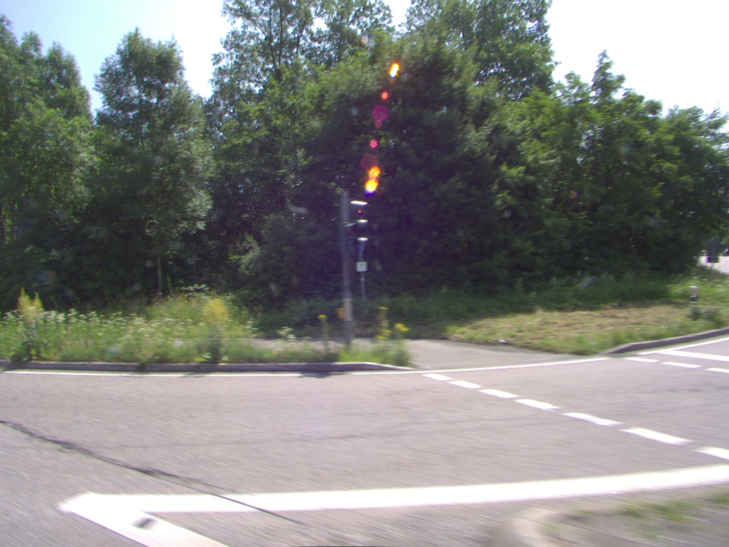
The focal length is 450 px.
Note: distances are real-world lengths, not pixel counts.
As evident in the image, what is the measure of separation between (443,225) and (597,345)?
817cm

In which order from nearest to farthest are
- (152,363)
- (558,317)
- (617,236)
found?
(152,363), (558,317), (617,236)

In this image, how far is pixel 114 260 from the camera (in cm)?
1763

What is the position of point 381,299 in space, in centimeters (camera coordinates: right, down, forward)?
(61, 93, 1649)

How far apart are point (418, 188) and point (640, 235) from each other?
1278 centimetres

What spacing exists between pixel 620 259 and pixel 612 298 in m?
4.71

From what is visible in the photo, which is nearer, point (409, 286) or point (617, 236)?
point (409, 286)

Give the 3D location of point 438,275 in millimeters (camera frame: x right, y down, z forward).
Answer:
(2873, 83, 17784)

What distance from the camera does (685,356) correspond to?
922cm

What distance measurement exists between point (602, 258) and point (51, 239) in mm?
24210

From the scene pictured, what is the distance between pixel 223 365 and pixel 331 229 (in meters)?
10.5

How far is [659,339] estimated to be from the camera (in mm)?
10475

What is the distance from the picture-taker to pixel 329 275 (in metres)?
17.2

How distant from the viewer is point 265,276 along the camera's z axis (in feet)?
53.5

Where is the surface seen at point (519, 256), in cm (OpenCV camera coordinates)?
(603, -61, 1785)

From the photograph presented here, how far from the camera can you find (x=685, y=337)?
10.9 metres

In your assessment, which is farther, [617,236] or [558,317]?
[617,236]

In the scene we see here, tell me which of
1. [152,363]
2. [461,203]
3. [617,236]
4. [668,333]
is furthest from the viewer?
[617,236]

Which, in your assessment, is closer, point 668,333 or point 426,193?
point 668,333

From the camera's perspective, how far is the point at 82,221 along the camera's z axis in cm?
1767

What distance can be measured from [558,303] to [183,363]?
1348cm

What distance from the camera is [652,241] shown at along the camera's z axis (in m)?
22.7

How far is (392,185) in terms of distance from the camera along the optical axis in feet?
55.7
